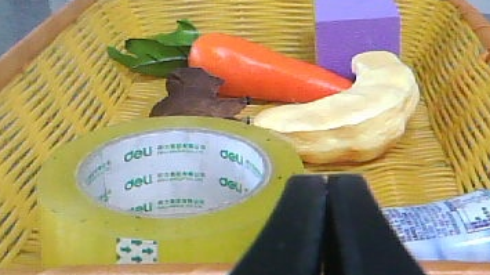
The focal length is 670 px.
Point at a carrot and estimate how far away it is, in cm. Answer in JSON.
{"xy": [251, 68], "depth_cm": 44.0}
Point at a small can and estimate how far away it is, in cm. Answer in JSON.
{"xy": [465, 227], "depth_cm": 24.4}
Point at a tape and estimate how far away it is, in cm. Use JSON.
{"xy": [174, 188], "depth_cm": 29.2}
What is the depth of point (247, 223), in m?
0.242
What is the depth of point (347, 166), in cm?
37.5
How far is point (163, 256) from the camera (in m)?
0.230
